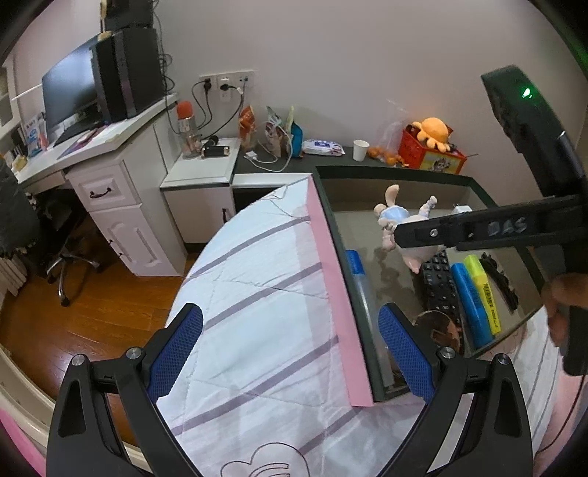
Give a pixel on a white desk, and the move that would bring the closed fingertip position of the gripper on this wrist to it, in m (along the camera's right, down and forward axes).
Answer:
(121,191), offset (-0.559, -0.203, 0.465)

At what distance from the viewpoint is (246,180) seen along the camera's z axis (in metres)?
0.858

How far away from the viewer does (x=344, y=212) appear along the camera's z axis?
27.4 cm

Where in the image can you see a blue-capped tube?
(362, 286)

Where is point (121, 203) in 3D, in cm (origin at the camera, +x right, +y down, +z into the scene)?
(-59.1, -13.5, 63.4)

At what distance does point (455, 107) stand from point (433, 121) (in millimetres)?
312

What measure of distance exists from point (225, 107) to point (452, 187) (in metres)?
1.001

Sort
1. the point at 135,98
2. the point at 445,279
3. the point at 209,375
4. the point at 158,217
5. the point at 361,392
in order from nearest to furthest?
the point at 361,392, the point at 209,375, the point at 445,279, the point at 135,98, the point at 158,217

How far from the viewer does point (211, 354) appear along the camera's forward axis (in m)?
0.161

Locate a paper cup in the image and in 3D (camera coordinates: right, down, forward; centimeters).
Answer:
(360, 149), at (33.3, -42.4, 95.0)

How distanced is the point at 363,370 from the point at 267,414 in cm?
7.9

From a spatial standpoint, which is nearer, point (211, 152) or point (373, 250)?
point (373, 250)

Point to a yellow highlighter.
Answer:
(485, 294)

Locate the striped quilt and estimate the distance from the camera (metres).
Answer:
(257, 294), 0.200 metres

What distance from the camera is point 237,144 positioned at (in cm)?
98.5

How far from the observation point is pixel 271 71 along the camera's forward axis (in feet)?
2.609

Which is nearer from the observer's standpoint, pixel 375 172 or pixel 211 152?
pixel 375 172

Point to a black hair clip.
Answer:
[502,283]

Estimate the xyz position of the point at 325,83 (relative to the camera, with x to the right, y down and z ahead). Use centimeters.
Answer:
(16.8, -72.1, 84.3)

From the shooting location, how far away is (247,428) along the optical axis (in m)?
0.122

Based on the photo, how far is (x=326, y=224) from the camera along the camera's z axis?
0.652 feet

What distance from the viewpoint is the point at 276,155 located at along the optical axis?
0.972 m

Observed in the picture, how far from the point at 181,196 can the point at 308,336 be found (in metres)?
0.834
